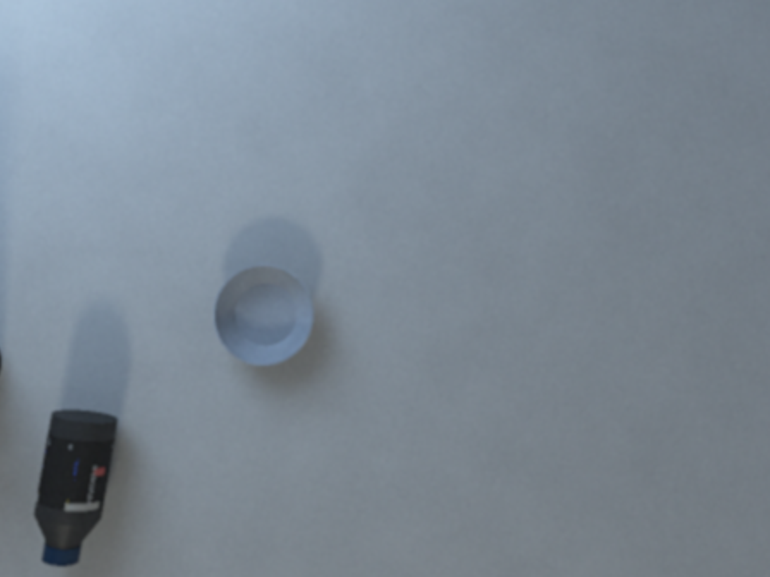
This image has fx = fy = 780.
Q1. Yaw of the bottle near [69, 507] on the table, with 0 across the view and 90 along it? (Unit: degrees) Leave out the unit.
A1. 82

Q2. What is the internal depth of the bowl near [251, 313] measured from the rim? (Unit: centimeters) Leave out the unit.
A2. 1.7

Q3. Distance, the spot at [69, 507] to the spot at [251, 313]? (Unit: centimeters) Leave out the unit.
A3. 21.1

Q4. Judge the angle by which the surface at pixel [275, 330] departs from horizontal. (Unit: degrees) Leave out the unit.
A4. 0

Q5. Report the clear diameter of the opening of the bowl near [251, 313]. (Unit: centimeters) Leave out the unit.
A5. 8.2

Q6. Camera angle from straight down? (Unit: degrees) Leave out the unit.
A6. 2

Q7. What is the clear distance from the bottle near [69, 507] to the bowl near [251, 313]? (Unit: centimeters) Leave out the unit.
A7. 10.7

